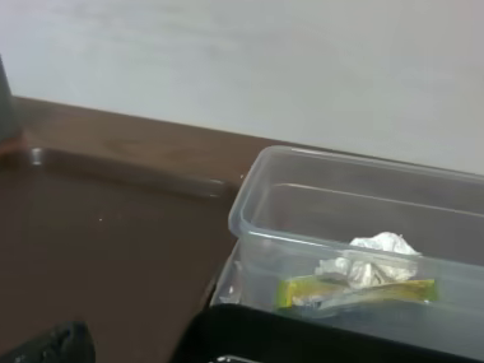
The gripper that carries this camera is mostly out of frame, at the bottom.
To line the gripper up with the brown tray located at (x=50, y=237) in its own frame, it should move 21.6 centimeters to the left and 11.1 centimeters down.
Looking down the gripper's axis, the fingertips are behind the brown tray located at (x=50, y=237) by 25.0 centimeters.
